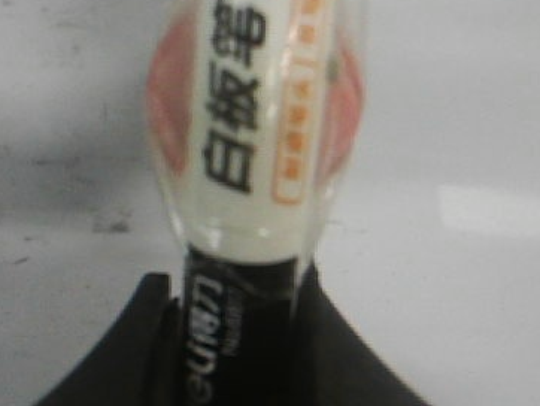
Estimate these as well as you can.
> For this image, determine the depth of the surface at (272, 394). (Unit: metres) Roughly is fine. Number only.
0.10
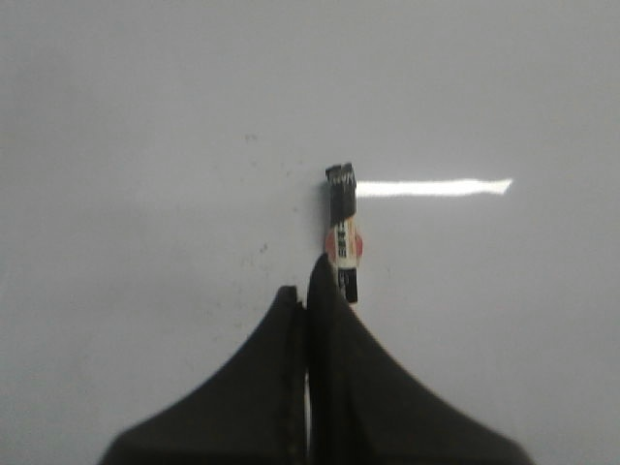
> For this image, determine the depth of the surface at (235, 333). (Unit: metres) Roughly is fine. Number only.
0.39
